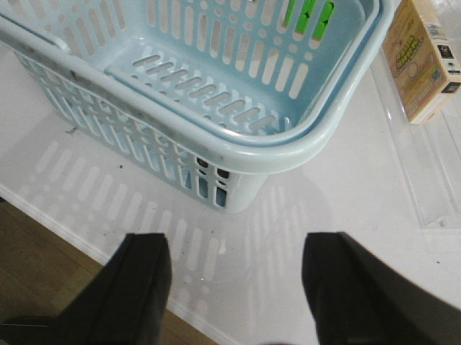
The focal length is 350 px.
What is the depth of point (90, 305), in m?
0.081
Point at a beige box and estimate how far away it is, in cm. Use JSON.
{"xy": [423, 64], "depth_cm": 43.3}
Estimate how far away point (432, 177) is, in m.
0.433
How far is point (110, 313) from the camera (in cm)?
7.8
